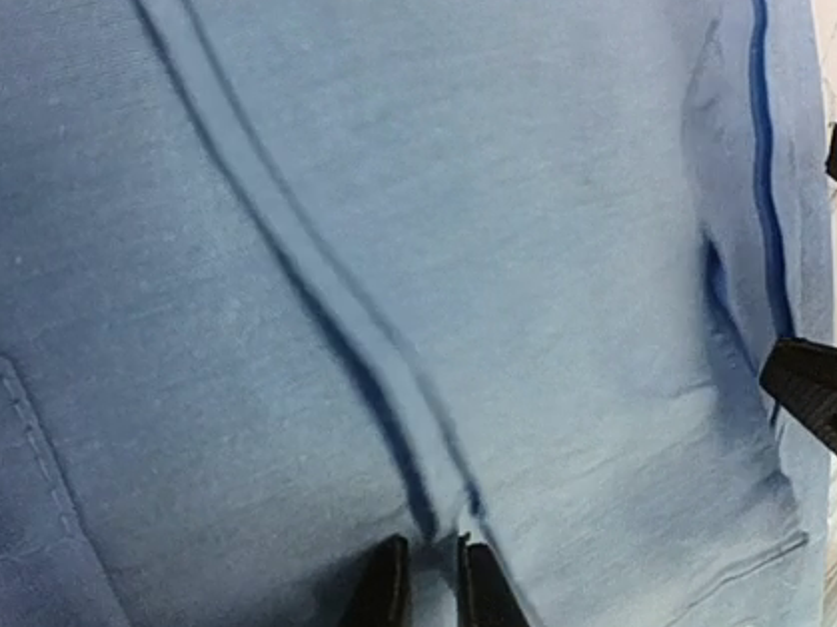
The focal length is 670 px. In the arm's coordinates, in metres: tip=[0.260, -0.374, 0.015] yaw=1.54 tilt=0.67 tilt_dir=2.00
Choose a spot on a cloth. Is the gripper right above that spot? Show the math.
Cloth: pixel (302, 124)
Spot straight below the gripper: (434, 573)
Error right in the image: about -0.016 m
Error up in the image: about 0.067 m
Image right, in the arm's axes = (cos(yaw), sin(yaw)) = (cos(1.54), sin(1.54)) = (0.031, 1.000)
Image up, in the arm's axes = (-sin(yaw), cos(yaw)) = (-1.000, 0.031)
Move = error right * image right + error up * image up = -0.016 * (0.031, 1.000) + 0.067 * (-1.000, 0.031) = (-0.067, -0.014) m
Goal = tip + move = (0.260, -0.374) + (-0.067, -0.014) = (0.193, -0.388) m
Distance to move = sqrt((-0.067)^2 + (-0.014)^2) = 0.068 m
Lined up (within 0.02 m)? 0.068 >= 0.02, so no
